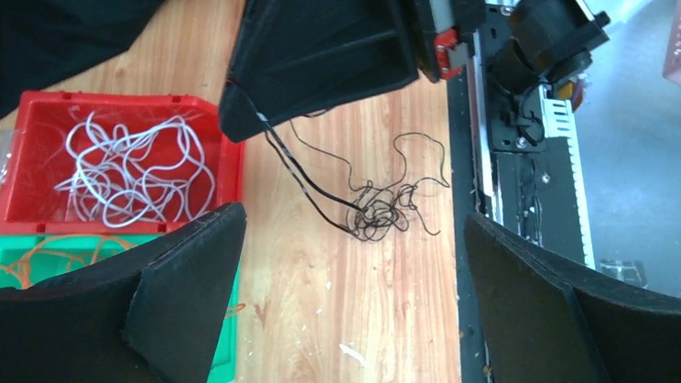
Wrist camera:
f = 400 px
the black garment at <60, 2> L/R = left
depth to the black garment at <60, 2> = 37 cm
